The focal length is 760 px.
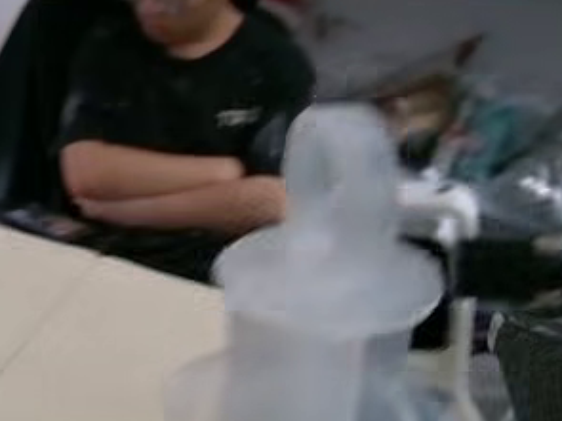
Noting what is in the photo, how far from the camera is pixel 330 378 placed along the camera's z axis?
122mm

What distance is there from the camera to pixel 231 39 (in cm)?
118.7

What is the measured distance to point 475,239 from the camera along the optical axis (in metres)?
0.22

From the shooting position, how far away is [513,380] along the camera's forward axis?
10.5 cm

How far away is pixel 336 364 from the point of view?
0.399 ft

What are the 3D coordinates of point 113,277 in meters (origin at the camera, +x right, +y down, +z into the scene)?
(-0.163, 0.065, 0.722)

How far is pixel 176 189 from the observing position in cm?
113.3

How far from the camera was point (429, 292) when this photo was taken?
134 millimetres

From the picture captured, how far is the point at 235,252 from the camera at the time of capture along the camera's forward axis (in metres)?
0.14

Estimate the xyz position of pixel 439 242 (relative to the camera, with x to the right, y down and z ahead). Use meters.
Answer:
(0.043, 0.009, 0.218)

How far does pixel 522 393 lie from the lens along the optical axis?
0.10 m
